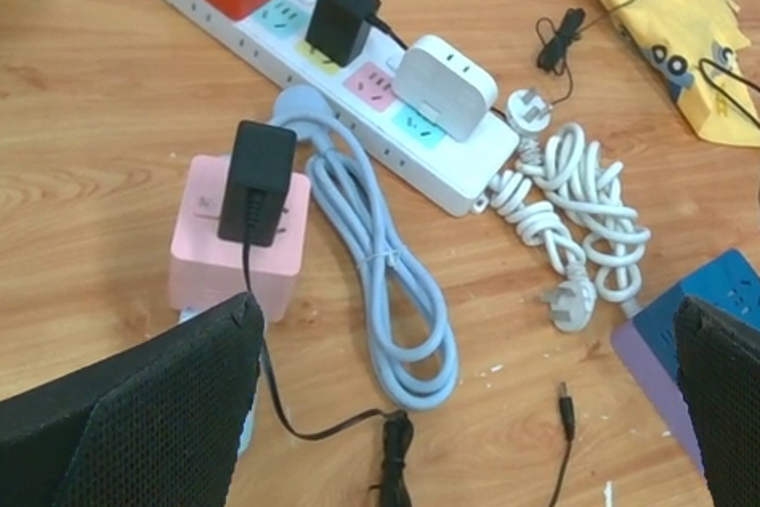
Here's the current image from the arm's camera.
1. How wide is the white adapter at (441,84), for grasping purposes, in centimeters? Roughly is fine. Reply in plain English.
The physical width of the white adapter at (441,84) comes out to 7 centimeters.
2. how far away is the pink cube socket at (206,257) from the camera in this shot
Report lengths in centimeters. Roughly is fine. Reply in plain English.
The distance between the lens and the pink cube socket at (206,257) is 32 centimeters.
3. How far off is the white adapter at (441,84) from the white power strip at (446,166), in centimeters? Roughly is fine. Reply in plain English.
The distance of the white power strip at (446,166) from the white adapter at (441,84) is about 5 centimeters.
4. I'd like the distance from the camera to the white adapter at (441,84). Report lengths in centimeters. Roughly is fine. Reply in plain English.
The distance between the lens and the white adapter at (441,84) is 45 centimeters.
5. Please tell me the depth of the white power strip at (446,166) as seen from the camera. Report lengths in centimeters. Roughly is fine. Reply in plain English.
From the lens, the white power strip at (446,166) is about 47 centimeters away.
